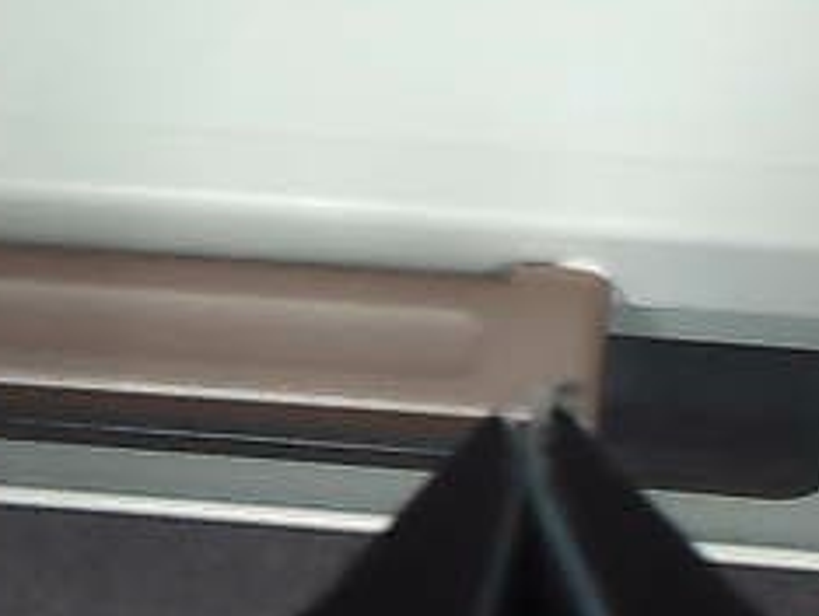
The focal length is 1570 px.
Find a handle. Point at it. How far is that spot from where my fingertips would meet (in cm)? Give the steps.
Where the fingertips would meet: at (537, 449), depth ≈ 13.4 cm
Handle: at (155, 341), depth ≈ 24.4 cm
Ahead = object depth − fingertip depth = 24.4 − 13.4 = 11.0 cm
Right of the fingertips ≈ -5.9 cm
Down from the fingertips ≈ 0.5 cm
Straight-line distance = √(ahead² + right² + down²) = √(11.0² + (-5.9)² + 0.5²) = 12.5 cm
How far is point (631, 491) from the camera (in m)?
0.113
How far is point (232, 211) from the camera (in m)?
0.243
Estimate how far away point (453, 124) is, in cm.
24.8
